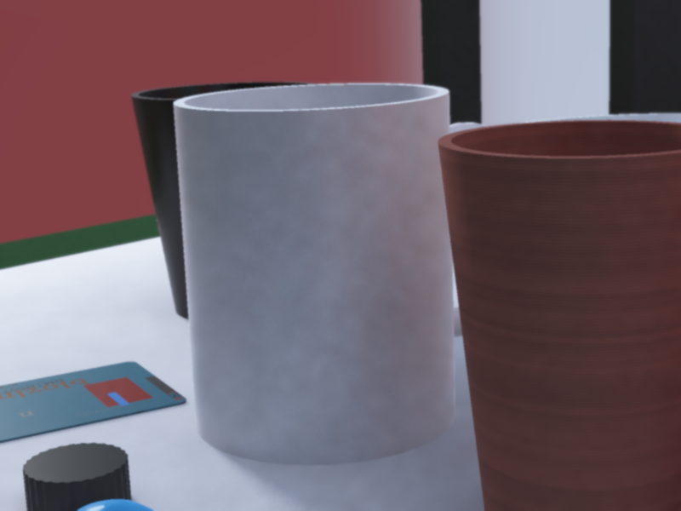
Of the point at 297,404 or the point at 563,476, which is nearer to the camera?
the point at 563,476

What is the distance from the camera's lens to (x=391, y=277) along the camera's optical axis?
0.339m

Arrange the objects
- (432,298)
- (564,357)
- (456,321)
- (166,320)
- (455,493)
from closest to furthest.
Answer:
1. (564,357)
2. (455,493)
3. (432,298)
4. (456,321)
5. (166,320)

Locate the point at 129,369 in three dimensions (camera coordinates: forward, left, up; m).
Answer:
(0.437, 0.076, -0.041)

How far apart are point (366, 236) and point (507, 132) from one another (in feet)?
0.171

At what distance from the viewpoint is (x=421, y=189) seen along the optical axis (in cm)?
34.1

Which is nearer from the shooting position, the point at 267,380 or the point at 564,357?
the point at 564,357

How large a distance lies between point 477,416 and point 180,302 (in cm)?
24.0

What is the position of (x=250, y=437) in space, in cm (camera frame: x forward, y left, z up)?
(34.9, 2.6, -5.2)

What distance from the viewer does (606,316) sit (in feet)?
0.839

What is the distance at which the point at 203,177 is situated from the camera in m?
0.340

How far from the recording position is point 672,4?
102.59 inches

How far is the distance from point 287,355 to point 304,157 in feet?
0.184

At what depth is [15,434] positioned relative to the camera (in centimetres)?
37.6

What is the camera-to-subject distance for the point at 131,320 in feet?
1.653

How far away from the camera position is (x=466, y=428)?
36.8 centimetres

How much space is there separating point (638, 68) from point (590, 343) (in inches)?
94.27
